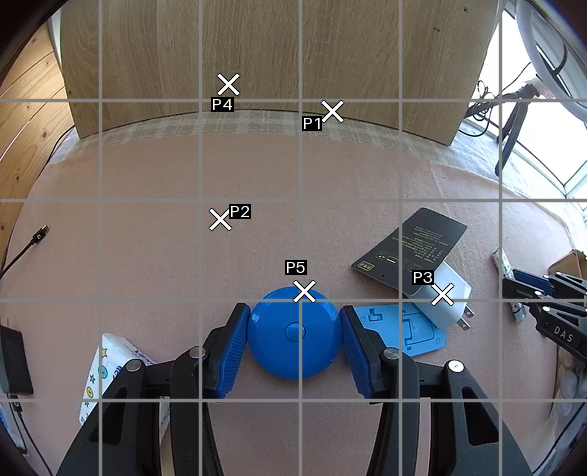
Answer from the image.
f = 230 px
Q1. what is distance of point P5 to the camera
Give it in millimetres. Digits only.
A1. 112

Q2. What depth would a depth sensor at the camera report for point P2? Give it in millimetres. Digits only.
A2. 151

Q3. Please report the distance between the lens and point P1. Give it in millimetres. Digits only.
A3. 218

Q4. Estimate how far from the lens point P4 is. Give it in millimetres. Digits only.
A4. 185

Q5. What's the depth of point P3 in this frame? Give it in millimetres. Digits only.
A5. 114

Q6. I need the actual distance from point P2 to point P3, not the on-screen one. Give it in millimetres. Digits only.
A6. 155

